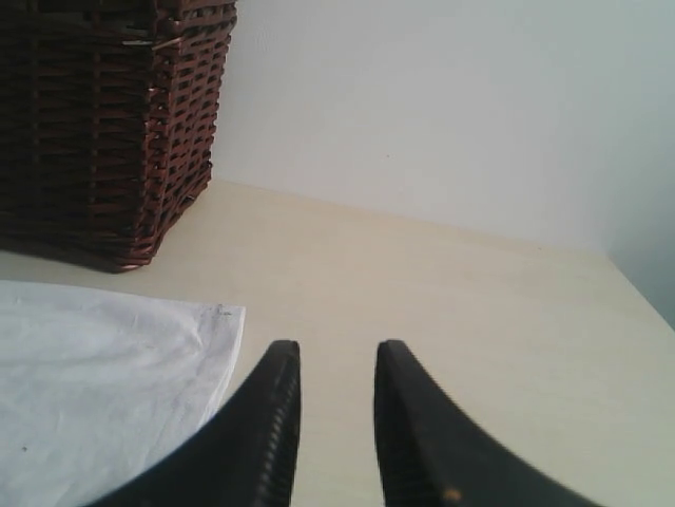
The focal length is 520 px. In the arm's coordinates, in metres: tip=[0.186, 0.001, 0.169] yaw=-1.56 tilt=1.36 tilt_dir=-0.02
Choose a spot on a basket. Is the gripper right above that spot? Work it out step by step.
Basket: pixel (111, 81)
Where the gripper would land: below the picture
Gap right in the picture ≈ -0.155 m
Gap up in the picture ≈ 0.298 m
Picture right, in the arm's axes = (cos(yaw), sin(yaw)) = (cos(-1.56), sin(-1.56)) = (0.011, -1.000)
Picture up, in the arm's axes = (-sin(yaw), cos(yaw)) = (1.000, 0.011)
Move = gap right × picture right + gap up × picture up = -0.155 × (0.011, -1.000) + 0.298 × (1.000, 0.011) = (0.296, 0.158) m
Goal = tip + move = (0.186, 0.001) + (0.296, 0.158) = (0.482, 0.159) m
Length of the move = √(0.296² + 0.158²) = 0.336 m
Lined up (within 0.02 m)? 0.336 ≥ 0.02, so no
